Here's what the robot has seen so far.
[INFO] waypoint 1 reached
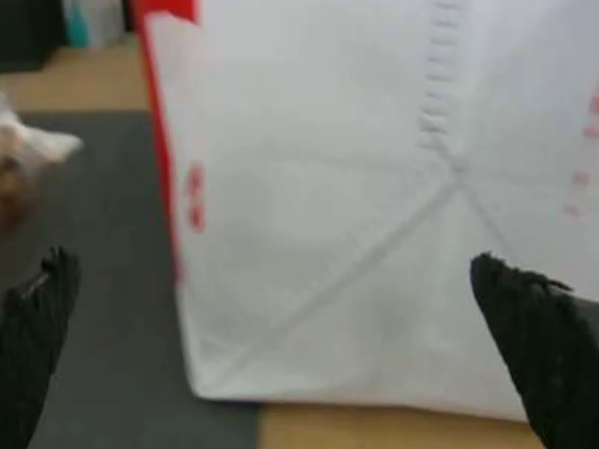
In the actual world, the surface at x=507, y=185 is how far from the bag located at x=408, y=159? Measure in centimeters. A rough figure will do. 4
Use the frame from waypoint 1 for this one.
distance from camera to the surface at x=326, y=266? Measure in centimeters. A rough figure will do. 20
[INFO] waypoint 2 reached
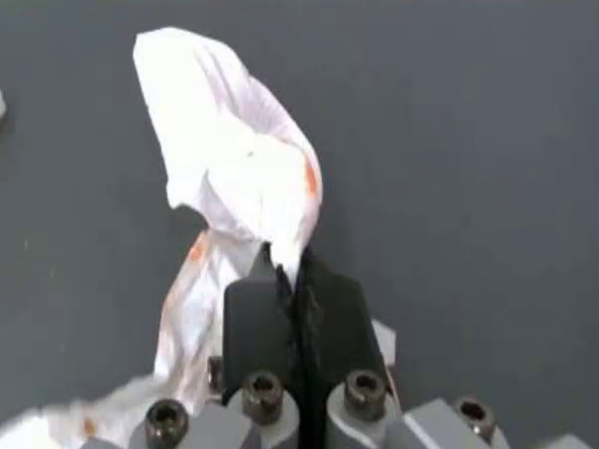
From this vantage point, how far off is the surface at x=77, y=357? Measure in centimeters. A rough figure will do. 11
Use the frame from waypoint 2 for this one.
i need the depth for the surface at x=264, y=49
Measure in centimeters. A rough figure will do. 17
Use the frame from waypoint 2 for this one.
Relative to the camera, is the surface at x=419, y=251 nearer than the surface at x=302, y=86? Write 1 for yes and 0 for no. 1
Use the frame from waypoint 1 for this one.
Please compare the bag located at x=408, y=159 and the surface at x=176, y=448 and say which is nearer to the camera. bag located at x=408, y=159
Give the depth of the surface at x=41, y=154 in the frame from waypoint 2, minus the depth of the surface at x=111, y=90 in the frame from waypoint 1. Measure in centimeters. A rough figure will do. -44
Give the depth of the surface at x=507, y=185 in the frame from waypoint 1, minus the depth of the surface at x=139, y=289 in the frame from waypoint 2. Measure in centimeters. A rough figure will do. 7
